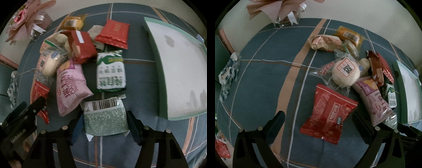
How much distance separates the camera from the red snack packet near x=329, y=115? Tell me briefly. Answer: Somewhere near 10.5 cm.
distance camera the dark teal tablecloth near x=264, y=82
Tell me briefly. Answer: 16.3 cm, roughly.
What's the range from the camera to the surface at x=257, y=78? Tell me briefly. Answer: 16.8 cm or so.
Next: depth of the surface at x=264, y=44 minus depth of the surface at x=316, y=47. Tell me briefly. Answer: Looks like 4.8 cm.
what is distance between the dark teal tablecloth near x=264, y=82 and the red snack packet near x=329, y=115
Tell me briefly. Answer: Best guess: 16.8 cm.
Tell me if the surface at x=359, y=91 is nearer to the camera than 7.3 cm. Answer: No.
